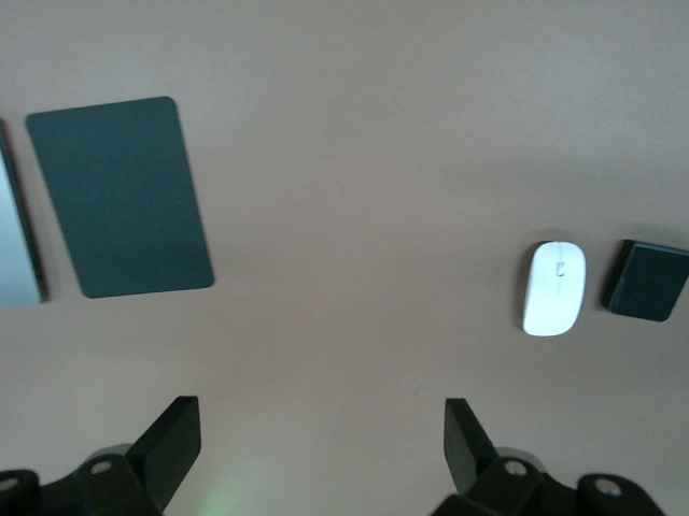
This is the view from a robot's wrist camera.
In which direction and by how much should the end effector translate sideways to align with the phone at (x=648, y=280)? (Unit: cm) Close to 33.9 centimetres right.
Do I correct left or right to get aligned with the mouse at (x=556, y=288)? I'd say right.
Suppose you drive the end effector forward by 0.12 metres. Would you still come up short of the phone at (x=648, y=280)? yes
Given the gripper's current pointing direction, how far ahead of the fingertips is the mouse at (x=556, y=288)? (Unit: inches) 11.1 inches ahead.
